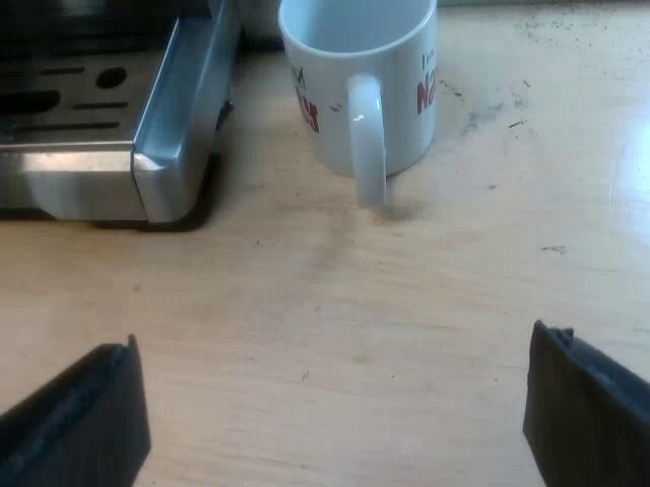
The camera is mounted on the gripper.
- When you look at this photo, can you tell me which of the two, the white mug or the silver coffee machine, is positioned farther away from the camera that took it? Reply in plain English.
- Between the white mug and the silver coffee machine, the more distant from the lens is the silver coffee machine.
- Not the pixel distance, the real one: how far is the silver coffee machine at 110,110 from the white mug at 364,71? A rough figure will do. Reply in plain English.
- Between the silver coffee machine at 110,110 and the white mug at 364,71, the distance is 15cm.
